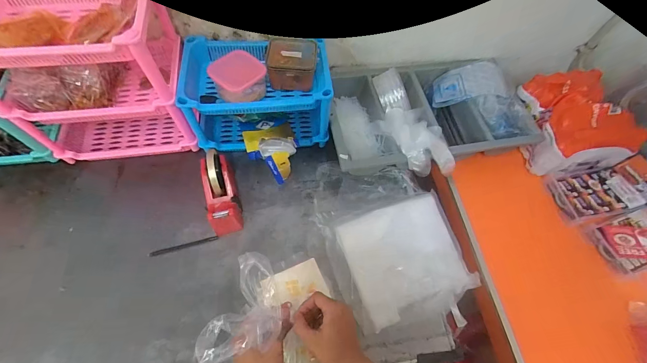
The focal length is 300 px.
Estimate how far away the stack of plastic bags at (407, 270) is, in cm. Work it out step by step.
Edge pixels: (420, 195), (461, 327)
True span: about 29.0 cm
Span in pixels = sqrt((461 - 420)^2 + (327 - 195)^2) = 138 px
Distance = focal length * true span / span in pixels = 300 * 29.0 / 138 = 63.0 cm
